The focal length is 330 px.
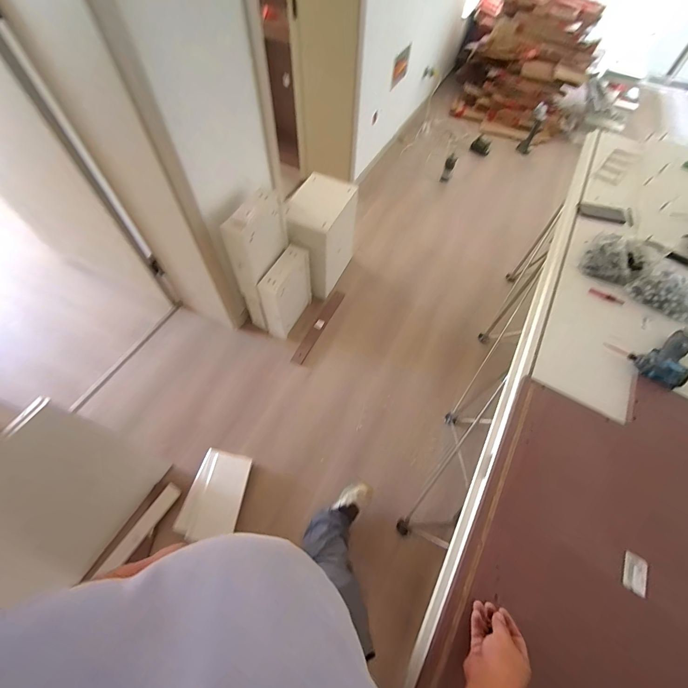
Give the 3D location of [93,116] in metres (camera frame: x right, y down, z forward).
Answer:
(-0.912, -0.829, 1.188)

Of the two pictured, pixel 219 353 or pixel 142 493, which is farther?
pixel 219 353

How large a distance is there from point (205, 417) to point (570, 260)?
1.672 metres

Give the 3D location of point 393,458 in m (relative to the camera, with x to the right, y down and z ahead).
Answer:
(0.227, 0.526, 1.497)

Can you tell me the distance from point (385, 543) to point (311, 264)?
1.310m

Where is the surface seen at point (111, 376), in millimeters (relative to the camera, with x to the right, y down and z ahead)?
(-1216, 171, 1704)

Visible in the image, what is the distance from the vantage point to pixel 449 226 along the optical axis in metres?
2.417

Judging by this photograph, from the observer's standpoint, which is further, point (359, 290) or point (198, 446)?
point (359, 290)

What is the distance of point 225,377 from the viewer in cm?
172.4

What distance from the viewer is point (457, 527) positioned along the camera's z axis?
0.732 meters

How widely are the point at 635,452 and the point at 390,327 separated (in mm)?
1179

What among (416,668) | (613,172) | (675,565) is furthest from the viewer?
(613,172)

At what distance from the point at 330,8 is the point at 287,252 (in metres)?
1.442

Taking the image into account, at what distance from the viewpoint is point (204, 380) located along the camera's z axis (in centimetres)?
172.7

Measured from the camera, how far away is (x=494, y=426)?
2.750 feet

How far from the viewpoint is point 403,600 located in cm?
125.1

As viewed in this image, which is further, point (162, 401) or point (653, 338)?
point (162, 401)

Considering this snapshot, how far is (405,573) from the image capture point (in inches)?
51.04

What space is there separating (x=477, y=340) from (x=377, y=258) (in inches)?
31.94

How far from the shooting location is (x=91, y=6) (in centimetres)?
74.3

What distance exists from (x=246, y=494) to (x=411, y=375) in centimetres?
95.4

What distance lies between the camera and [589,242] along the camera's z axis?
1181mm

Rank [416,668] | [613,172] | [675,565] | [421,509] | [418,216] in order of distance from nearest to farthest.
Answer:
[416,668]
[675,565]
[421,509]
[613,172]
[418,216]
